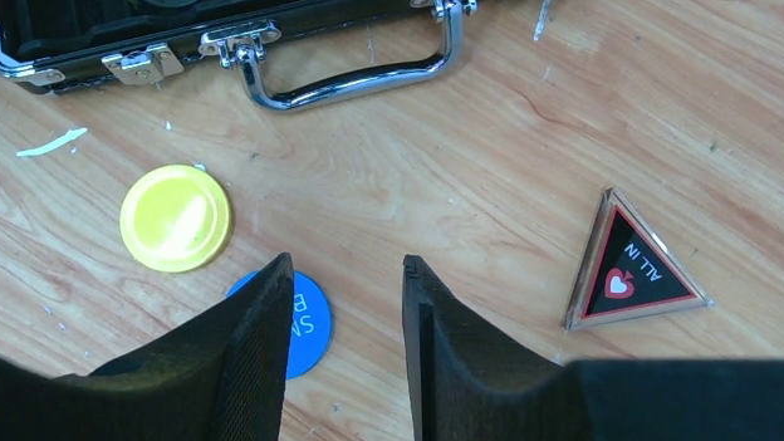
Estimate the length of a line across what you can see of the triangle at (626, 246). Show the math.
Physical size ~ 5.9 cm
Opposite edges: (616, 190), (639, 316)
Size in the image = sqrt((639 - 616)**2 + (316 - 190)**2) = 128 px
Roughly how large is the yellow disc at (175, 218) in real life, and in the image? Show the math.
Physical size ~ 5.1 cm
Opposite edges: (119, 218), (230, 218)
Size in the image = 230 - 119 = 111 px
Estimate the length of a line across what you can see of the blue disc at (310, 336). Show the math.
Physical size ~ 3.8 cm
Opposite edges: (308, 370), (315, 282)
Size in the image = sqrt((315 - 308)**2 + (370 - 282)**2) = 88 px
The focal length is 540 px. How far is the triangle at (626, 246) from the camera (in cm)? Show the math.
Distance from the camera = focal length * physical size / size in the image = 540 * 5.9 / 128 = 24.9 cm
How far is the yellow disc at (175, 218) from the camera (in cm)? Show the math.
Distance from the camera = focal length * physical size / size in the image = 540 * 5.1 / 111 = 24.8 cm
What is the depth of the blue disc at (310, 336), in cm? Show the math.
Distance from the camera = focal length * physical size / size in the image = 540 * 3.8 / 88 = 23.3 cm
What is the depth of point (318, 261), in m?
0.251
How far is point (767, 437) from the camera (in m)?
0.031
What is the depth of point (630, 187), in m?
0.264
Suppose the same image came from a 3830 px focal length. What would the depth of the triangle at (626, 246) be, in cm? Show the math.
Distance from the camera = focal length * physical size / size in the image = 3830 * 5.9 / 128 = 176.5 cm
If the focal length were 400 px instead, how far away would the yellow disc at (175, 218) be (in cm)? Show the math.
Distance from the camera = focal length * physical size / size in the image = 400 * 5.1 / 111 = 18.4 cm
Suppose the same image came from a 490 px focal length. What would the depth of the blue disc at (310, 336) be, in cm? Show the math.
Distance from the camera = focal length * physical size / size in the image = 490 * 3.8 / 88 = 21.2 cm
